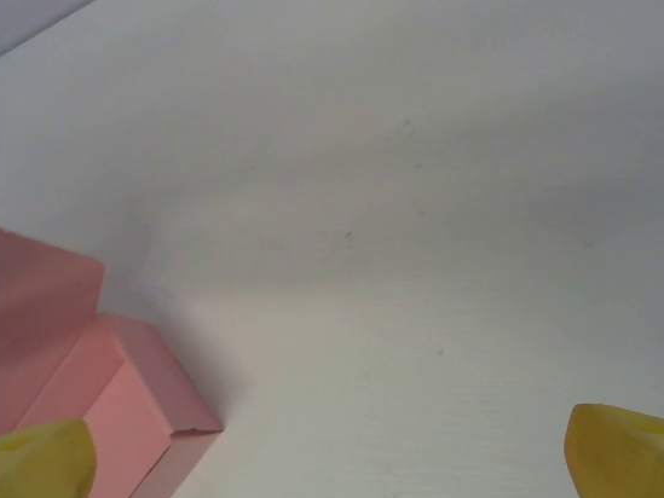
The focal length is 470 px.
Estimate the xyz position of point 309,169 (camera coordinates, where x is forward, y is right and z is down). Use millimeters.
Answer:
(292, -14, -49)

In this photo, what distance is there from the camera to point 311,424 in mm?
244

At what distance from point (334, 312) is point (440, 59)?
15.5 cm

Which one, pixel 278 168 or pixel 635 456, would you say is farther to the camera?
pixel 278 168

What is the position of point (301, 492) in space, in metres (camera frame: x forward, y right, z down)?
(0.236, -0.015, 0.123)

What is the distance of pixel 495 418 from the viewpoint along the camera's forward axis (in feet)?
0.674

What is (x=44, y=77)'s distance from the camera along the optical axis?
50.2cm

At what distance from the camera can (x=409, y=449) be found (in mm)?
218

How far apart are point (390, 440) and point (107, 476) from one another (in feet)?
0.648

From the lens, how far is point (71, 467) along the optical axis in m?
0.086

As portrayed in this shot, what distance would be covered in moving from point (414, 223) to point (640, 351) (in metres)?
0.113

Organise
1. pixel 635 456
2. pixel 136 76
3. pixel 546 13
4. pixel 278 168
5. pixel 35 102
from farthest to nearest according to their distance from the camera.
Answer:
pixel 35 102, pixel 136 76, pixel 278 168, pixel 546 13, pixel 635 456

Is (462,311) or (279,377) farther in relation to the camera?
(279,377)

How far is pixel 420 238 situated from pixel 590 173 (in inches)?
3.25

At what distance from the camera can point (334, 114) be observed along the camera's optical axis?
0.966 feet

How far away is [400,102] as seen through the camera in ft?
0.898

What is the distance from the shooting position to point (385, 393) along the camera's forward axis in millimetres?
231

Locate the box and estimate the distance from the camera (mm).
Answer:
(62, 347), 284 mm
